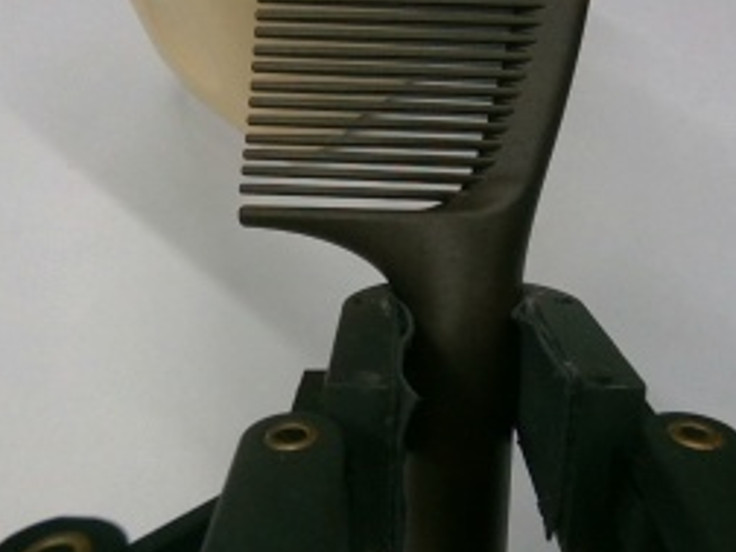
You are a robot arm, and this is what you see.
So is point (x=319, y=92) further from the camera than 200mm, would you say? no
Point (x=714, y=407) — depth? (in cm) 17.9cm
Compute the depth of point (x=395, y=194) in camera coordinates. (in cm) 8.0cm
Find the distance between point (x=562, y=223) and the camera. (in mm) 211mm
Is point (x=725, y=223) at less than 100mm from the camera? no
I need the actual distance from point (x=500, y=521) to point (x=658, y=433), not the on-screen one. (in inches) 1.2in
